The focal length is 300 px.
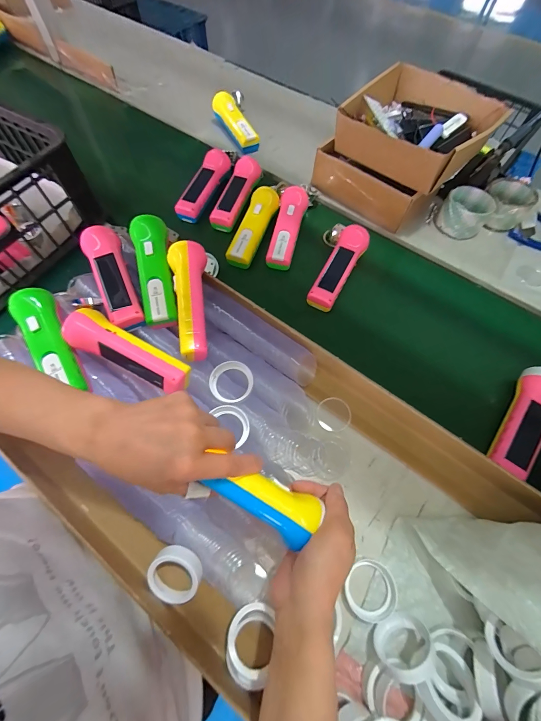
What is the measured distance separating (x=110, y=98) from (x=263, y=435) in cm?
97.7

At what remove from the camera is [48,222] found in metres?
0.473

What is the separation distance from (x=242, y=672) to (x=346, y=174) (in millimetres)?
712

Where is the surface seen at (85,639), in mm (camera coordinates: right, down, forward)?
(-135, 204, 218)

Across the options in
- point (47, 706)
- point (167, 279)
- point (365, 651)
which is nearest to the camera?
point (47, 706)

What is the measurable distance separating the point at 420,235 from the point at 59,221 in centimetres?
63.7

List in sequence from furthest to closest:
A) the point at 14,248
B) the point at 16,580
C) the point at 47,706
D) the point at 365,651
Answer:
1. the point at 14,248
2. the point at 365,651
3. the point at 16,580
4. the point at 47,706

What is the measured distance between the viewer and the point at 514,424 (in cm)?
38.6

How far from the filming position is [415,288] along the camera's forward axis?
55.1 cm

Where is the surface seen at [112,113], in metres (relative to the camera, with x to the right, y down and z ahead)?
(-0.435, -0.683, 0.823)

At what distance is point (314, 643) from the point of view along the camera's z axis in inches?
8.70

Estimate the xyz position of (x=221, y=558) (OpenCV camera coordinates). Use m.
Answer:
(-0.053, 0.215, 0.323)

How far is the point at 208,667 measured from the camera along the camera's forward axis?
0.269 metres

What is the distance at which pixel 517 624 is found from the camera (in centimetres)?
25.2

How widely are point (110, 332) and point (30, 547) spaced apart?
0.720 ft

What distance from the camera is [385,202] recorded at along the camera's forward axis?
0.543 metres

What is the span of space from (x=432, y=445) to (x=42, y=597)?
400 mm

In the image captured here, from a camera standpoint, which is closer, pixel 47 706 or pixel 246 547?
pixel 47 706

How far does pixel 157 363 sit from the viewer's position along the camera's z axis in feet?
1.145

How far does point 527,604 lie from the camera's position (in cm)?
25.7

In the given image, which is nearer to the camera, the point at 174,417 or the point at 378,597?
the point at 174,417

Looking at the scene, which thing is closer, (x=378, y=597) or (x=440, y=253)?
(x=378, y=597)

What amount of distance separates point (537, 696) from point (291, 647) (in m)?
0.197
